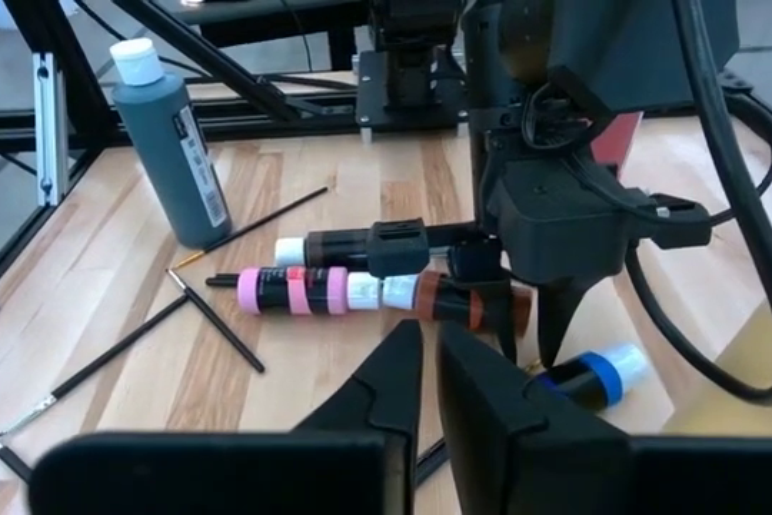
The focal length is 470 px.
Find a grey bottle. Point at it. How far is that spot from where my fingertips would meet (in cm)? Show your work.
Where the fingertips would meet: pixel (429, 338), depth ≈ 10.9 cm
Grey bottle: pixel (150, 97), depth ≈ 31.1 cm
Forward = object depth - fingertip depth = 31.1 - 10.9 = 20.2 cm
Right of the fingertips ≈ -16.7 cm
Down from the fingertips ≈ -12.7 cm
Straight-line distance = √(forward² + right² + down²) = √(20.2² + (-16.7)² + (-12.7)²) = 29.1 cm
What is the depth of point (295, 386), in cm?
29.9
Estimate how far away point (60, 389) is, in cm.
30.1
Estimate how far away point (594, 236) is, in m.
0.19
